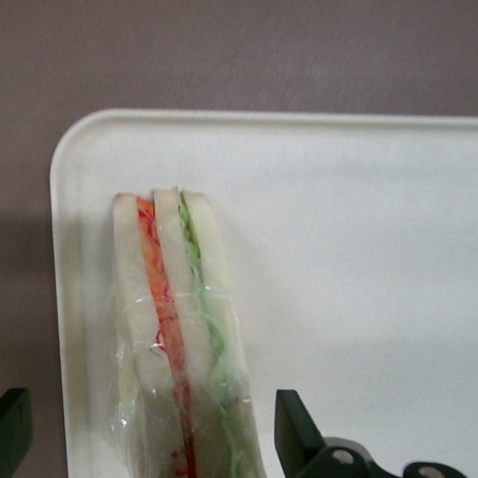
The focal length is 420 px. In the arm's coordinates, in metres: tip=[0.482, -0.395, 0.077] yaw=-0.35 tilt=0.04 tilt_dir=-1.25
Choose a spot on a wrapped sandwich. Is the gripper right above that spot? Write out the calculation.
Wrapped sandwich: at (181, 354)
Where the gripper would land: (156, 395)
Gap right in the image: about 0.010 m
Gap up in the image: about 0.016 m
Image right, in the arm's axes = (cos(yaw), sin(yaw)) = (cos(-0.35), sin(-0.35)) = (0.939, -0.343)
Image up, in the arm's axes = (-sin(yaw), cos(yaw)) = (0.343, 0.939)
Move = gap right * image right + gap up * image up = 0.010 * (0.939, -0.343) + 0.016 * (0.343, 0.939) = (0.015, 0.012) m
New position = tip + move = (0.482, -0.395) + (0.015, 0.012) = (0.497, -0.383) m
Distance to move = sqrt(0.015^2 + 0.012^2) = 0.019 m
Lined up (within 0.02 m)? 0.019 < 0.02, so yes
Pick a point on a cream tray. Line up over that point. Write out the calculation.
Cream tray: at (376, 280)
Where the gripper would land: (156, 395)
Gap right in the image: about 0.121 m
Gap up in the image: about 0.027 m
Image right, in the arm's axes = (cos(yaw), sin(yaw)) = (cos(-0.35), sin(-0.35)) = (0.939, -0.343)
Image up, in the arm's axes = (-sin(yaw), cos(yaw)) = (0.343, 0.939)
Move = gap right * image right + gap up * image up = 0.121 * (0.939, -0.343) + 0.027 * (0.343, 0.939) = (0.123, -0.016) m
New position = tip + move = (0.482, -0.395) + (0.123, -0.016) = (0.605, -0.411) m
Distance to move = sqrt(0.123^2 + (-0.016)^2) = 0.124 m
Lined up before the move (within 0.02 m)? 0.124 >= 0.02, so no
